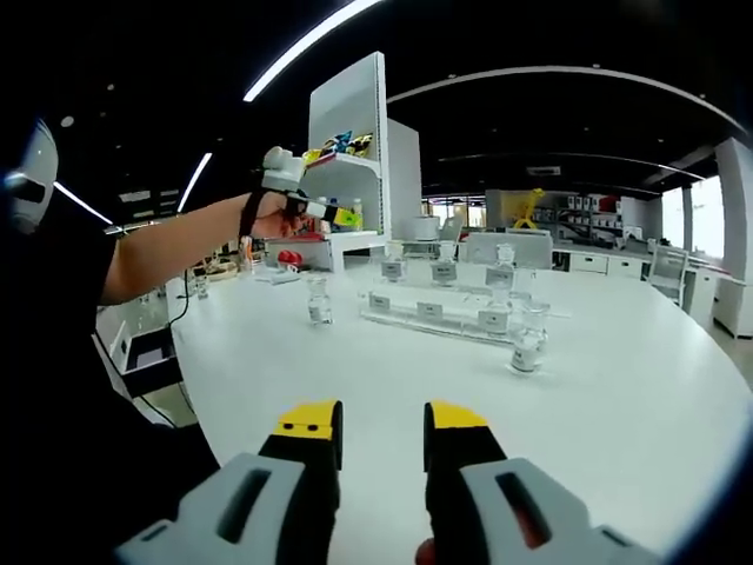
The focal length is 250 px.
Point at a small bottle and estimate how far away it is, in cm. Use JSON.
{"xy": [320, 311], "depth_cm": 46.8}
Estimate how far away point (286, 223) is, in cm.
40.0
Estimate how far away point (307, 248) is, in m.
1.143
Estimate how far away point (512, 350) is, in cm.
34.1
